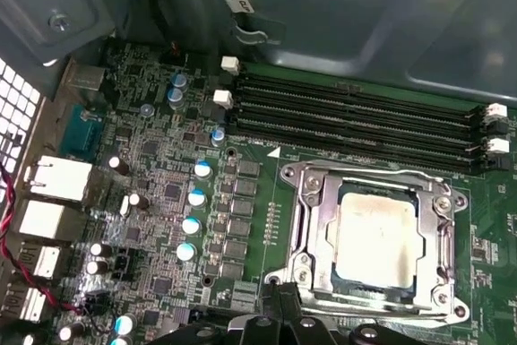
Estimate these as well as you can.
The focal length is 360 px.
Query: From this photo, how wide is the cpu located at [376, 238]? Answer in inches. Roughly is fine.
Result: The cpu located at [376, 238]: about 2 in.
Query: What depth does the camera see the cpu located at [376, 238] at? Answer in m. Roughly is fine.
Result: About 0.18 m from the camera.
